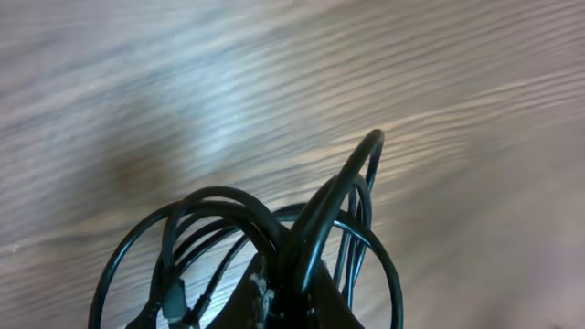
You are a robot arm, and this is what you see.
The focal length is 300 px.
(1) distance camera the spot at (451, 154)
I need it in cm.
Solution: 31.6 centimetres
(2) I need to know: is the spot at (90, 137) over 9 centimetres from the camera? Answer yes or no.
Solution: yes
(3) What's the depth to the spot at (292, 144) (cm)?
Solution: 25.0 centimetres
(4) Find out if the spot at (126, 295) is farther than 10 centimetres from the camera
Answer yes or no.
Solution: yes
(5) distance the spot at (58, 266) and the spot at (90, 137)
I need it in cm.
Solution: 8.9 centimetres
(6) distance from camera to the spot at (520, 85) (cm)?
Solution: 34.6 centimetres
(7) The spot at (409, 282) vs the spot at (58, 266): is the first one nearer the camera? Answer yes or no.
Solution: no
